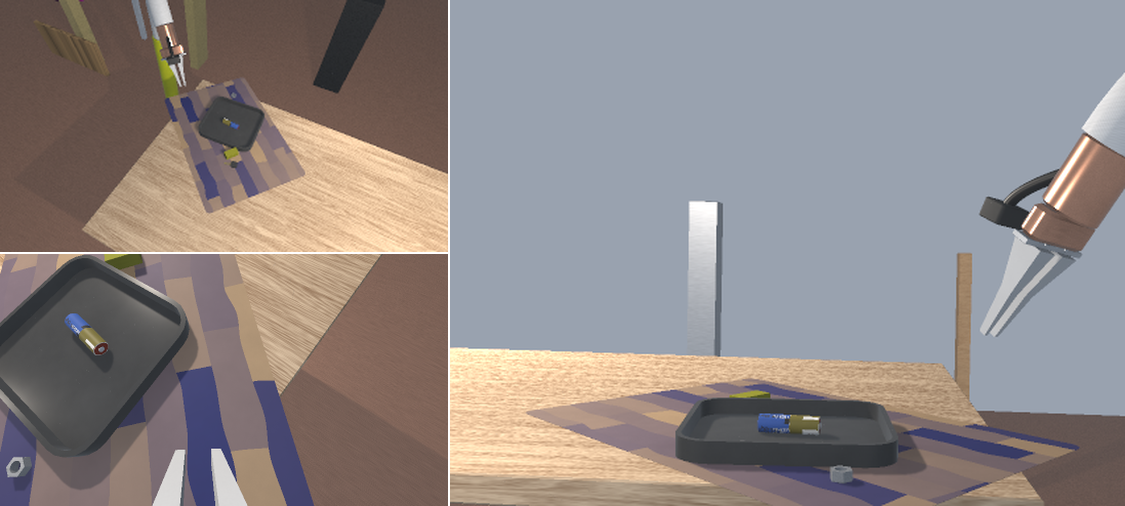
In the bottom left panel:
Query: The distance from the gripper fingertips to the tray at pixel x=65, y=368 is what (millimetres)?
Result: 248
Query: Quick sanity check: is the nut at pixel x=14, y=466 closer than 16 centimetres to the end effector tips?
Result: No
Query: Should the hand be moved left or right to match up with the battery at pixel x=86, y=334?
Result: left
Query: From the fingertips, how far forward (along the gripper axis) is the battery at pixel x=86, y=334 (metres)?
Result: 0.178
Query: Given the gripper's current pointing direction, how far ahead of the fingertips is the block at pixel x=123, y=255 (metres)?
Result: 0.244
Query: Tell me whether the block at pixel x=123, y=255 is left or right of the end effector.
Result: left
